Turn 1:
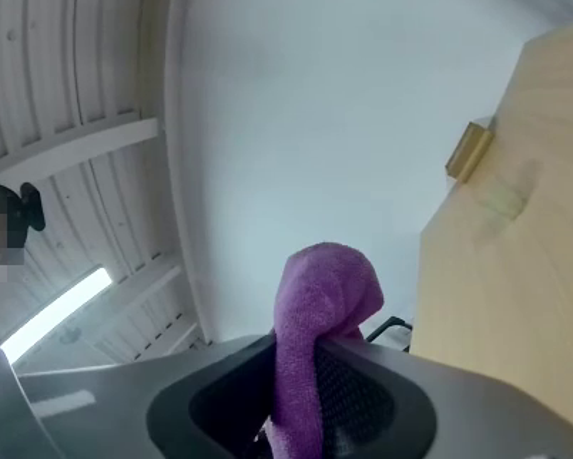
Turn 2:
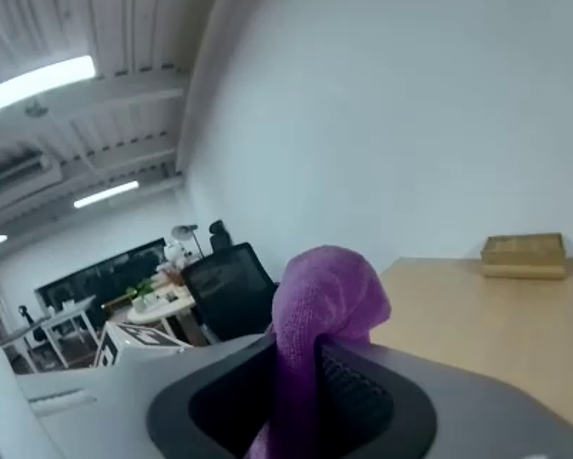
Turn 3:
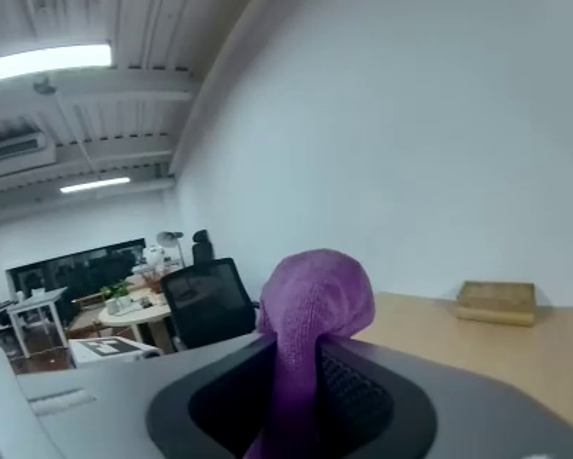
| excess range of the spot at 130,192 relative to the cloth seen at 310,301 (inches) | 149 |
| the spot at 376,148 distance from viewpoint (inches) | 30 |
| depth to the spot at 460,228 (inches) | 22 |
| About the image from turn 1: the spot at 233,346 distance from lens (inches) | 4 |
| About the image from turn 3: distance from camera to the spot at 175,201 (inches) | 167 |
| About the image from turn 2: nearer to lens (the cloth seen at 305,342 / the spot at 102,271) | cloth seen at 305,342 |
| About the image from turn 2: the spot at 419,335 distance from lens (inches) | 16 |
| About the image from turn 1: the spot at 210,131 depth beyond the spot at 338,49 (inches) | 23 |
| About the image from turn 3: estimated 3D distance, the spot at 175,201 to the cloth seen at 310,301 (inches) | 189 |
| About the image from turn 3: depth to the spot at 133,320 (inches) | 43 |
